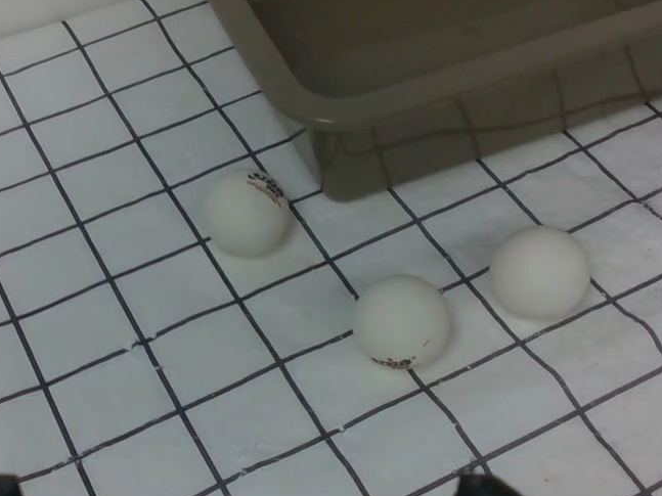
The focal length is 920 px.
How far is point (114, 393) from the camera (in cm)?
40.2
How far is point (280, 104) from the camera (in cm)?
37.0
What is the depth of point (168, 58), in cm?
52.3
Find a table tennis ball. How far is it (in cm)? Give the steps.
Position in the image: (402, 311)
Opposite edges: (354, 322), (451, 322)
Apparent size = 451 − 354 = 97 px
Real size ≈ 4.0 cm
Distance from the camera = focal length × real size ÷ apparent size = 920 × 4.0 ÷ 97 = 37.9 cm
